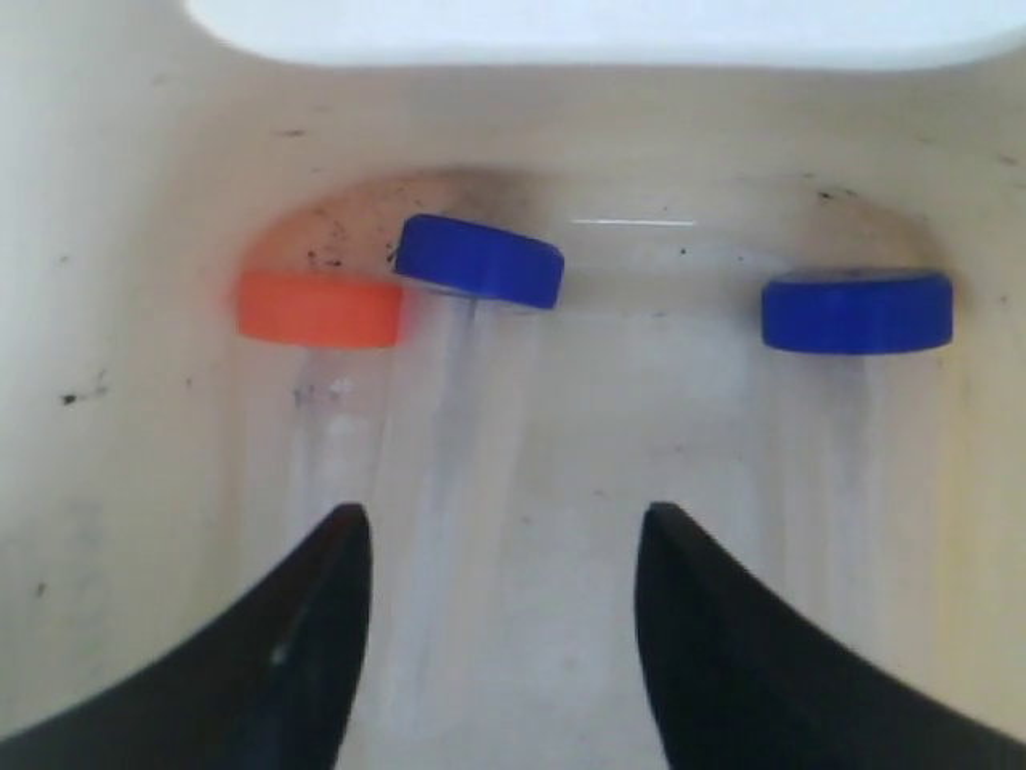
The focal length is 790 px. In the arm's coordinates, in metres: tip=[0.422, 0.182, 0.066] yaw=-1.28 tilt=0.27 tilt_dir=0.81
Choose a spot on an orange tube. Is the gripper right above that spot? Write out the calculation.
Orange tube: pixel (321, 308)
Going straight down, the gripper lands at: (540, 455)
Error right in the image ≈ -0.043 m
Error up in the image ≈ 0.035 m
Image right, in the arm's axes = (cos(yaw), sin(yaw)) = (cos(-1.28), sin(-1.28)) = (0.287, -0.958)
Image up, in the arm's axes = (-sin(yaw), cos(yaw)) = (0.958, 0.287)
Move = error right · image right + error up · image up = -0.043 · (0.287, -0.958) + 0.035 · (0.958, 0.287) = (0.021, 0.051) m
Goal = tip + move = (0.422, 0.182) + (0.021, 0.051) = (0.443, 0.233) m
Length of the move = √(0.021² + 0.051²) = 0.055 m
Lined up (within 0.02 m)? 0.055 ≥ 0.02, so no
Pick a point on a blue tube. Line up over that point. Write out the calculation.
Blue tube: pixel (481, 263)
Going straight down, the gripper lands at: (540, 455)
Error right in the image ≈ -0.011 m
Error up in the image ≈ 0.044 m
Image right, in the arm's axes = (cos(yaw), sin(yaw)) = (cos(-1.28), sin(-1.28)) = (0.287, -0.958)
Image up, in the arm's axes = (-sin(yaw), cos(yaw)) = (0.958, 0.287)
Move = error right · image right + error up · image up = -0.011 · (0.287, -0.958) + 0.044 · (0.958, 0.287) = (0.039, 0.023) m
Goal = tip + move = (0.422, 0.182) + (0.039, 0.023) = (0.461, 0.205) m
Length of the move = √(0.039² + 0.023²) = 0.045 m
Lined up before moving (within 0.02 m)? 0.045 ≥ 0.02, so no
